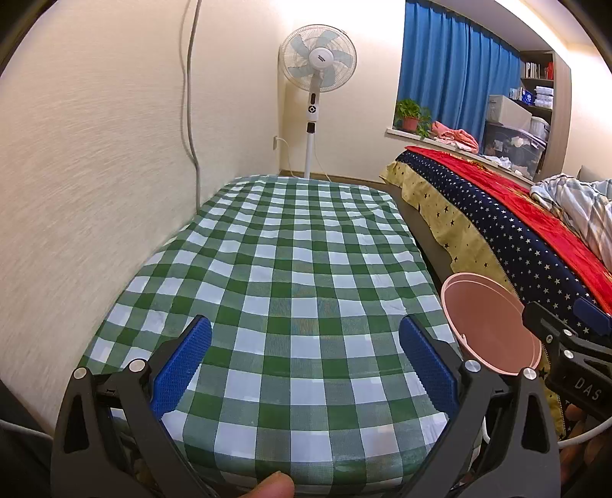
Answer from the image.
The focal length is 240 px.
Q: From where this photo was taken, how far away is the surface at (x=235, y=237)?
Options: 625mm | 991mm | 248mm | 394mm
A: 394mm
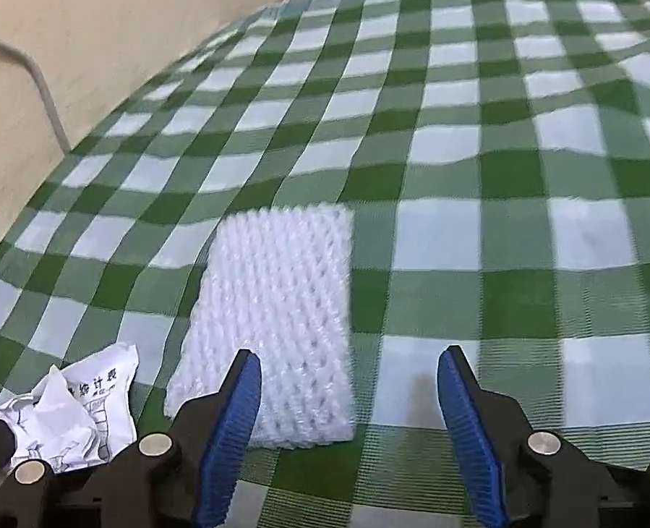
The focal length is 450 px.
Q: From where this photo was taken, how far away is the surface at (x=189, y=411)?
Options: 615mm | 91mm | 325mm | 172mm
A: 91mm
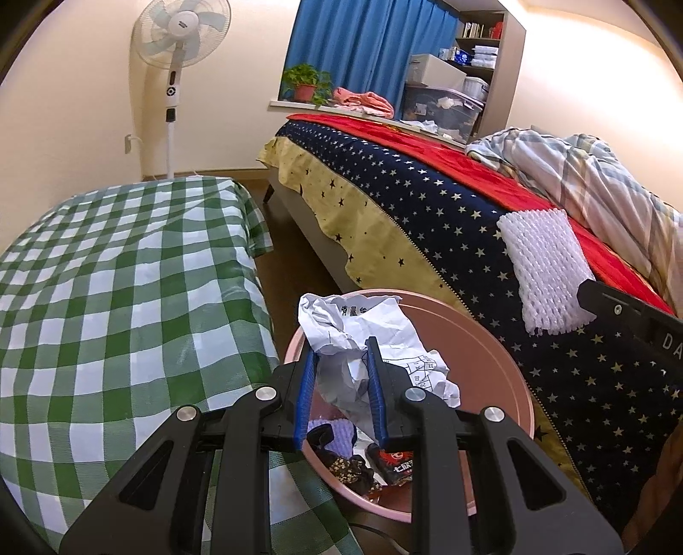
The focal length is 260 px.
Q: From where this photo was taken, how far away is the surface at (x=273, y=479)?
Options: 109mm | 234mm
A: 109mm
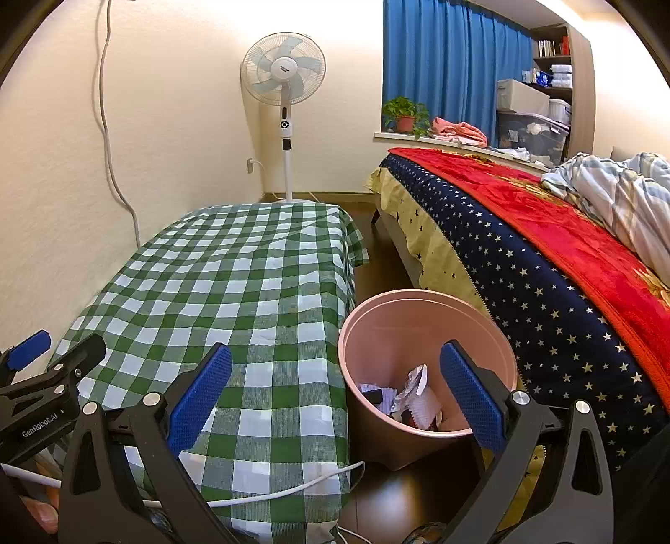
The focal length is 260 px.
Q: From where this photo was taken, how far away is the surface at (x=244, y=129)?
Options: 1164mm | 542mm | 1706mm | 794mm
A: 1164mm
